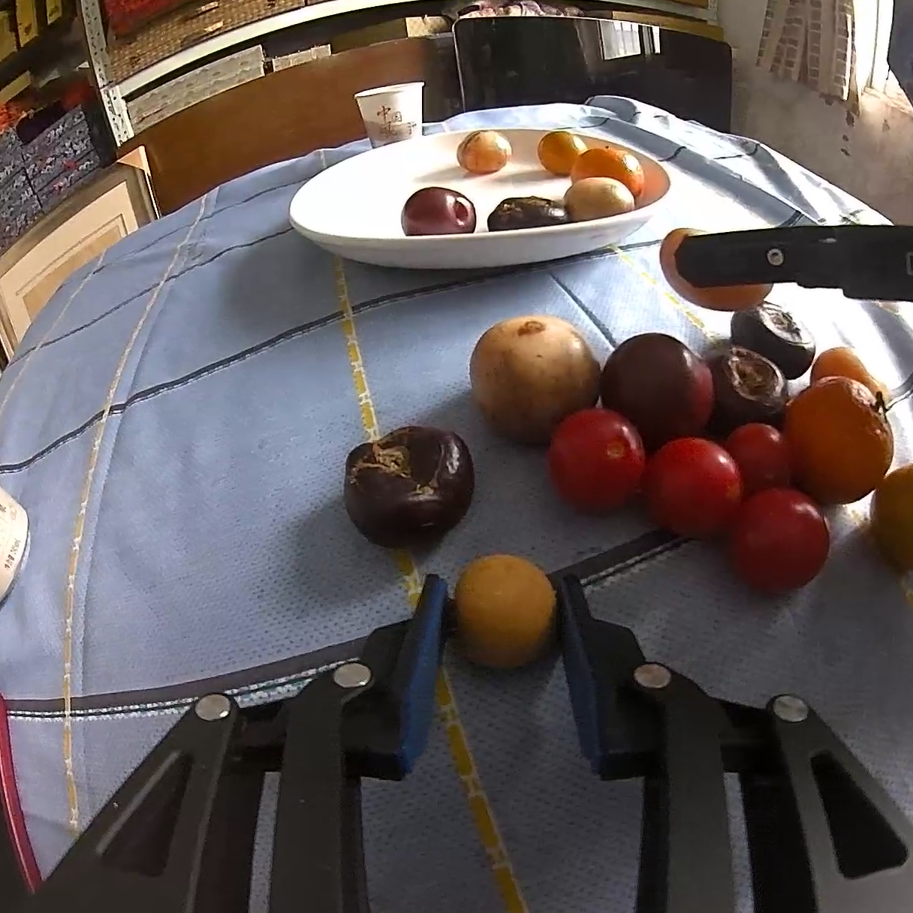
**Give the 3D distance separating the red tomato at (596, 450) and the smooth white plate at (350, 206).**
28.0 centimeters.

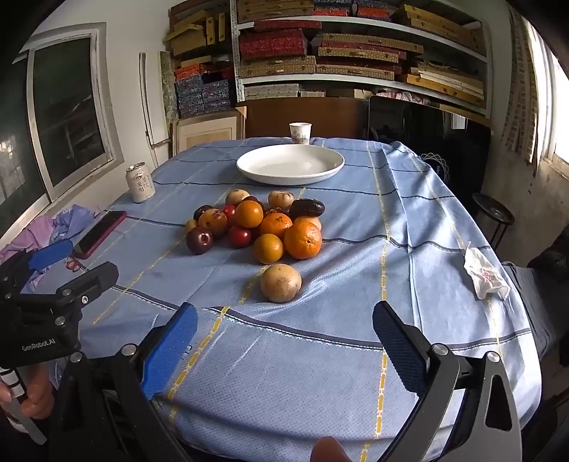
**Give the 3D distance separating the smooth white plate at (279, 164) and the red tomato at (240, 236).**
30.6 centimeters.

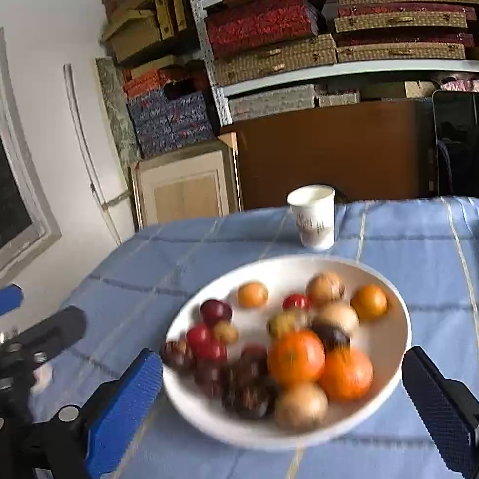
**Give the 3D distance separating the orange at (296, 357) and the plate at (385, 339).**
10.8 centimeters.

